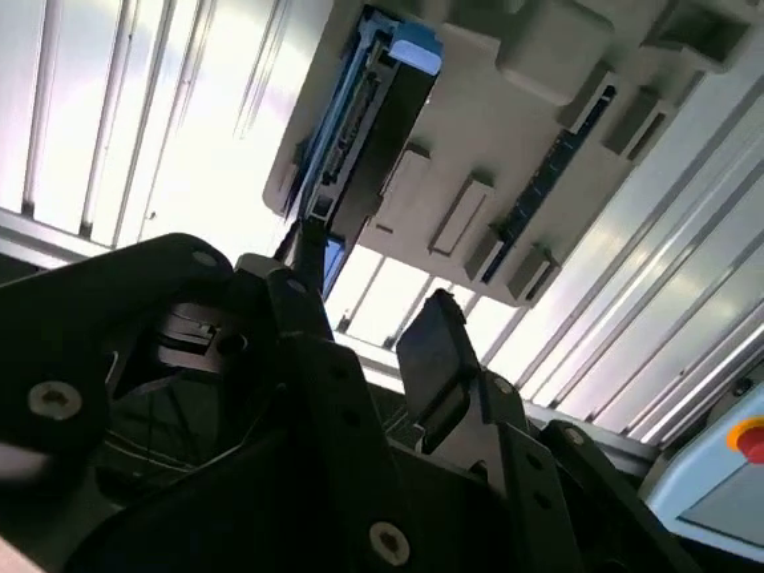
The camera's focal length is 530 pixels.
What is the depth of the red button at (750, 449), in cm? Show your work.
Physical size ≈ 2.5 cm
Edge pixels: (750, 428), (750, 461)
Size in the image = 461 - 428 = 33 px
Distance from the camera = focal length * physical size / size in the image = 530 * 2.5 / 33 = 40.2 cm
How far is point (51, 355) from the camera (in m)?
0.070
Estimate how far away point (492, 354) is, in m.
0.427
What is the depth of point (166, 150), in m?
0.342
